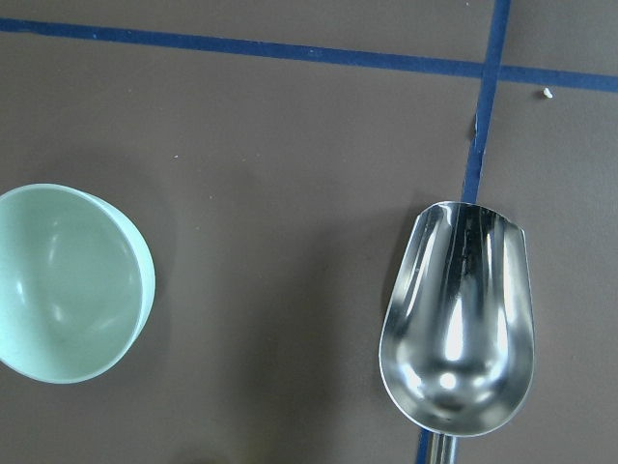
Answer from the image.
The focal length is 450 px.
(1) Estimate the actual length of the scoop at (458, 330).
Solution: 15.3 cm.
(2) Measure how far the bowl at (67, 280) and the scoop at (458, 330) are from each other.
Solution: 29.4 cm
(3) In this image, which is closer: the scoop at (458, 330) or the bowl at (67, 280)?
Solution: The scoop is closer.
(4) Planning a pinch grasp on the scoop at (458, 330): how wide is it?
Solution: That'd be about 9.8 cm.
